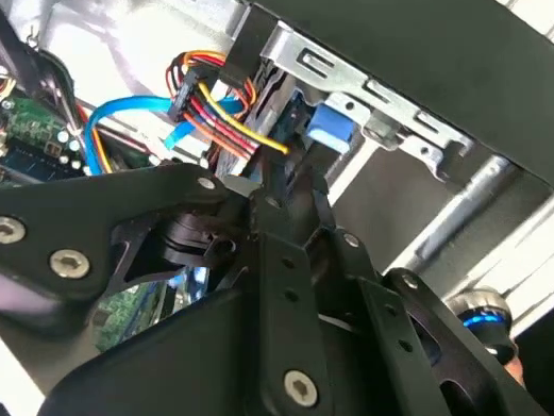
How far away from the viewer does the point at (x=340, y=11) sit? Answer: Maybe 124 millimeters.
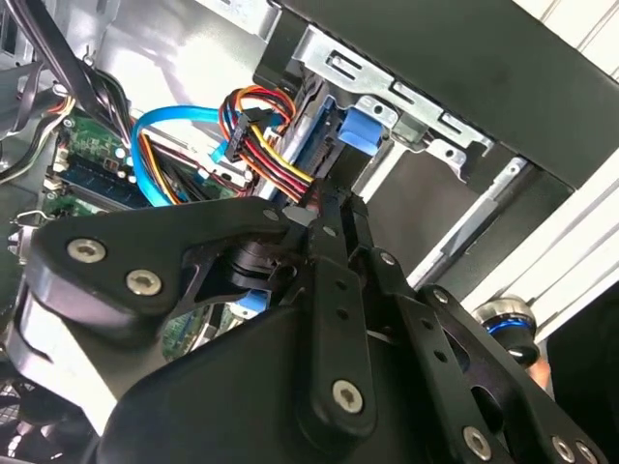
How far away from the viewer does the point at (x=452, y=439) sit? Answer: Maybe 64 millimeters.
